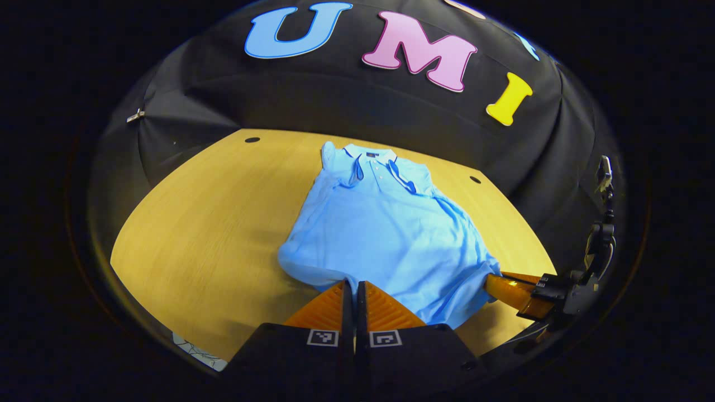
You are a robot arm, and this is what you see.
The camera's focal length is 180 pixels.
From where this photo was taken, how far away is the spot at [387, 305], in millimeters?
95 mm
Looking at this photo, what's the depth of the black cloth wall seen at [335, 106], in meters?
0.497 m
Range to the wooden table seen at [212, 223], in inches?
8.6 in
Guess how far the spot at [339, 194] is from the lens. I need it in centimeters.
34.4 cm
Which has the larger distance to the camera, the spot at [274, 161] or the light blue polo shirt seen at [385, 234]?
the spot at [274, 161]
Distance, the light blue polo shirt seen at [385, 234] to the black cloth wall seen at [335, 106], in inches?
19.0 in
